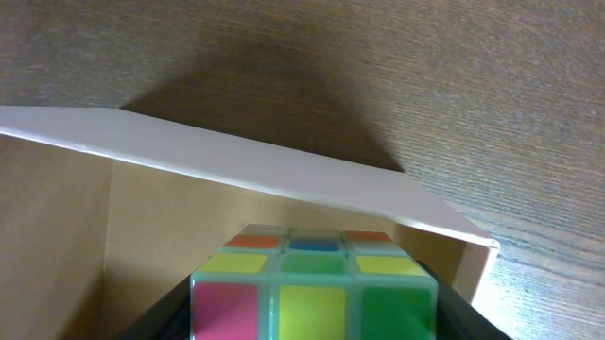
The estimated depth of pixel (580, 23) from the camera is 17 centimeters.
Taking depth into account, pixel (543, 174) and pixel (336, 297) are 18 centimeters apart.
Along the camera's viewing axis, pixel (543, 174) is 18 centimeters out.
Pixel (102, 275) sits 21 centimeters from the camera.
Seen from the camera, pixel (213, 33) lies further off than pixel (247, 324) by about 11 centimeters.
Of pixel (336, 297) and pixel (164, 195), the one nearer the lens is pixel (336, 297).
